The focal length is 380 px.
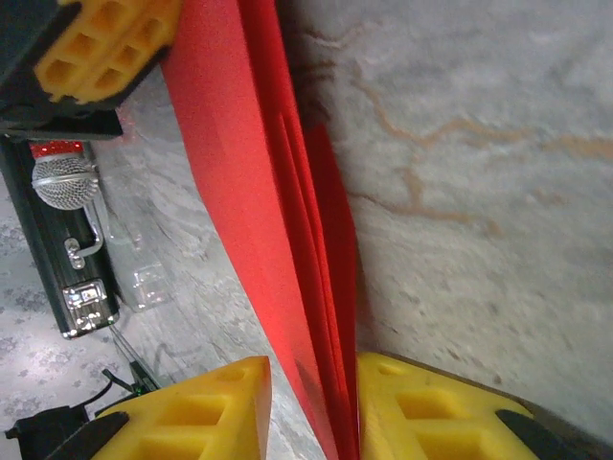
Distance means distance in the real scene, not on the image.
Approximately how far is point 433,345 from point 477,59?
0.191ft

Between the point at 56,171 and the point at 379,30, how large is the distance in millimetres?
334

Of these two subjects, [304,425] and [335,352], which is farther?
[304,425]

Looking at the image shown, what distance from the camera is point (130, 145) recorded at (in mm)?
233

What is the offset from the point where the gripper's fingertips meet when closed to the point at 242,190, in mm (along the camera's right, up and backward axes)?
(-20, 47, -17)

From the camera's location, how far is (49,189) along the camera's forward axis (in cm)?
31.5

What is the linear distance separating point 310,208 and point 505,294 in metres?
0.043

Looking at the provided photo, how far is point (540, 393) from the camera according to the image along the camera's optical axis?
0.066 metres

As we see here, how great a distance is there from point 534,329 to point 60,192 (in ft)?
1.187

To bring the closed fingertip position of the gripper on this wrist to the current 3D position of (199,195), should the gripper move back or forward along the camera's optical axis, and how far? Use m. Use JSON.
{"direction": "forward", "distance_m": 0.073}

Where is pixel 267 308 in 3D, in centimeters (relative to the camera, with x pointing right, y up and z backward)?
(-1.4, -2.7, -13.1)

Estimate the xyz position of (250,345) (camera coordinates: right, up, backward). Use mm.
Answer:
(-26, -52, -169)

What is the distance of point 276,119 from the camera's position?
0.281 ft

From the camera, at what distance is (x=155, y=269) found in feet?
0.902

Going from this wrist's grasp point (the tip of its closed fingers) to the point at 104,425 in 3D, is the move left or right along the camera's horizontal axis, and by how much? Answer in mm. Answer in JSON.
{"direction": "left", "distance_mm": 35}

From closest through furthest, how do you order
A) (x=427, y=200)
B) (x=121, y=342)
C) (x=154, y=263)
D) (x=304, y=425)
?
1. (x=427, y=200)
2. (x=304, y=425)
3. (x=154, y=263)
4. (x=121, y=342)

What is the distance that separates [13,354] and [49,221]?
36.9 centimetres

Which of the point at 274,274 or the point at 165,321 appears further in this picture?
the point at 165,321

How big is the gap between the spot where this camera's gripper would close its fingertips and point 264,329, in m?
0.051

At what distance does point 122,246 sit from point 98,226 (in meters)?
0.095

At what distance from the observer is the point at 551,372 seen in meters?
0.064

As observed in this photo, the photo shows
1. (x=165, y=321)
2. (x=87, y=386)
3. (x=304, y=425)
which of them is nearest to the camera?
(x=304, y=425)

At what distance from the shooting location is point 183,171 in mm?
174

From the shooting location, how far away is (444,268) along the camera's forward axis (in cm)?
7.5

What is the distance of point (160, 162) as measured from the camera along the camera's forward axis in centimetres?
19.7

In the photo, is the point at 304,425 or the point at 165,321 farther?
the point at 165,321

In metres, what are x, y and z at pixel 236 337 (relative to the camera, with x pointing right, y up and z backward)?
(-0.035, -0.052, -0.181)
